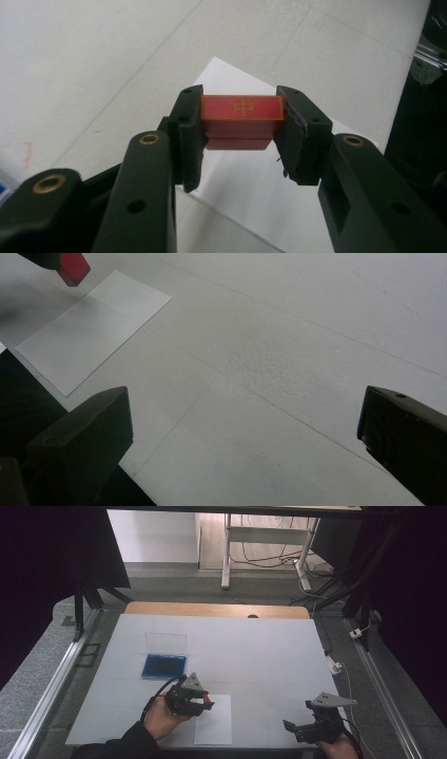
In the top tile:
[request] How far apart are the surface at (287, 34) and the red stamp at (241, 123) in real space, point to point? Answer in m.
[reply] I get 0.150 m.
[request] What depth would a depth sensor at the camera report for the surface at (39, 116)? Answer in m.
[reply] 0.163 m or so.
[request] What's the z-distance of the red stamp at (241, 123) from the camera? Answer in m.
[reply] It's roughly 0.097 m from the lens.
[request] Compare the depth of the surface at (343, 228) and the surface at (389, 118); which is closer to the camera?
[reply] That's the surface at (343, 228).
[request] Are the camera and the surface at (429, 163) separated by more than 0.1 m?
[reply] Yes
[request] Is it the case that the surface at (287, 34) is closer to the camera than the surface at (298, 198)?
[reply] No
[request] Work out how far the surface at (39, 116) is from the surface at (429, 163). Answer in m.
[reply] 0.293 m or so.
